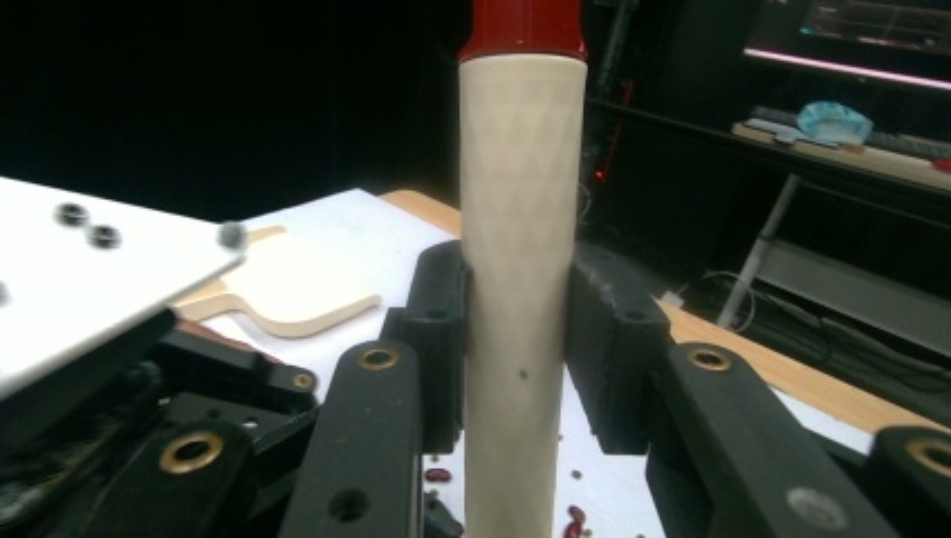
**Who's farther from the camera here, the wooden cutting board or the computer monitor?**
The computer monitor

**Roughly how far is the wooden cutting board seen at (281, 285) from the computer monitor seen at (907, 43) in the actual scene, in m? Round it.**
1.68 m

